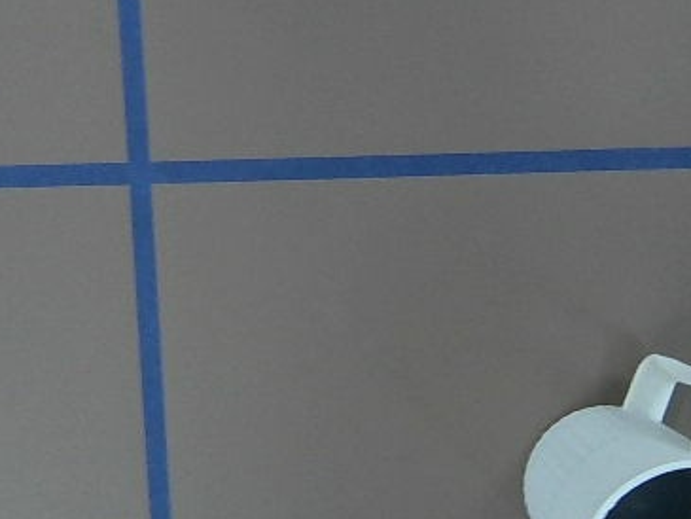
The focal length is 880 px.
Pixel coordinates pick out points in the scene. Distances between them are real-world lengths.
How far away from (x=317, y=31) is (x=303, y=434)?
0.597 ft

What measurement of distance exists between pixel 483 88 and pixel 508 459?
0.170 metres

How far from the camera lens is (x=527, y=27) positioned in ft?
1.291

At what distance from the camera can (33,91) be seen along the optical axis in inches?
15.25

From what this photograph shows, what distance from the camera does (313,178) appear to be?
0.395 metres

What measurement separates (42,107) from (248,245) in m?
0.109

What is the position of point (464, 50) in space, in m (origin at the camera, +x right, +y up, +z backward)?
(0.053, 0.093, -0.393)

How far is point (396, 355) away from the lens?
1.320 ft

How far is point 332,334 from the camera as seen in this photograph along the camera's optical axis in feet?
1.314

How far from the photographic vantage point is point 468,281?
40.1 cm

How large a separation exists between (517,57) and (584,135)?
0.150 feet

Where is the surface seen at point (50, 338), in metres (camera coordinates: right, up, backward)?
(-0.133, -0.035, -0.395)

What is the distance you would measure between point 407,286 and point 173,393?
11.7 centimetres

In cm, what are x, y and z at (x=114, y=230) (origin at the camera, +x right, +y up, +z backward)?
(-10.3, 1.3, -39.3)

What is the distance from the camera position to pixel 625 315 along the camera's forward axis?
1.328 feet

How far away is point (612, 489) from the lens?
31.7 cm

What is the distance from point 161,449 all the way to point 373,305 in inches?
4.62

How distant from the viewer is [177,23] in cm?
38.8
